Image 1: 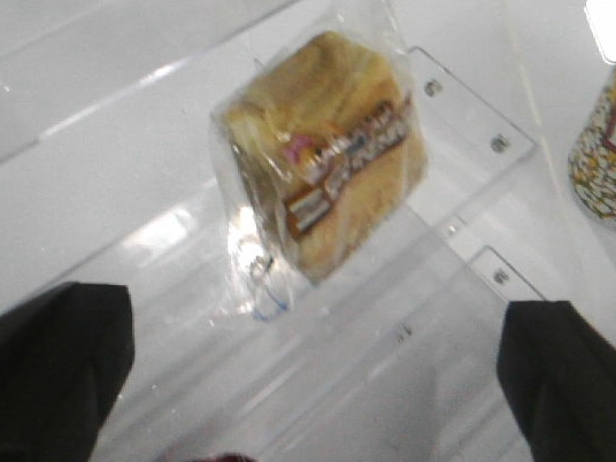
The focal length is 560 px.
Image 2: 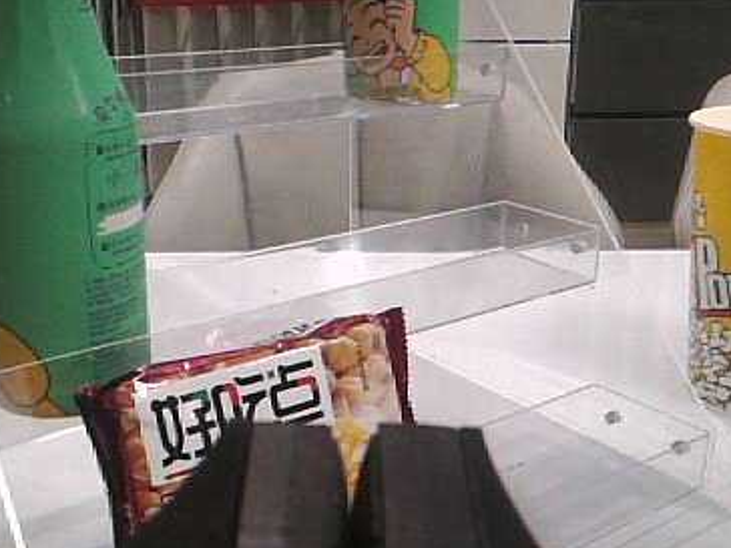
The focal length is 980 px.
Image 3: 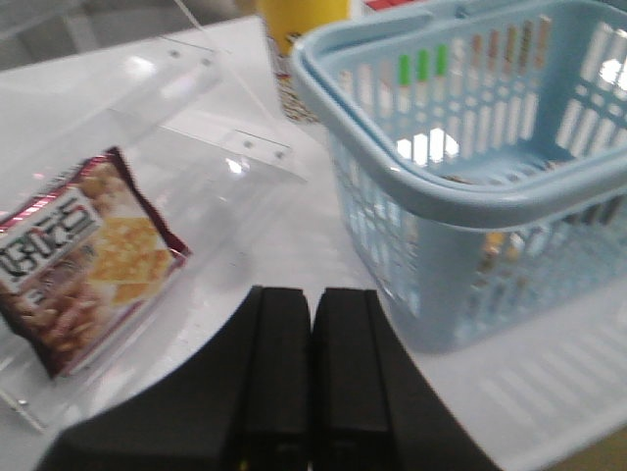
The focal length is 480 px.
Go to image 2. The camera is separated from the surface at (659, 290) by 84.2 centimetres.
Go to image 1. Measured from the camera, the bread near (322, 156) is 18.0 centimetres away.
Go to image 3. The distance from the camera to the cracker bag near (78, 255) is 36.0 centimetres.
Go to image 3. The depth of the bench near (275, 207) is 51.8 centimetres.
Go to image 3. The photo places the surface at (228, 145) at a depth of 61.0 centimetres.
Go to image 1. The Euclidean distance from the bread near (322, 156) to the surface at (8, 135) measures 32.7 centimetres.
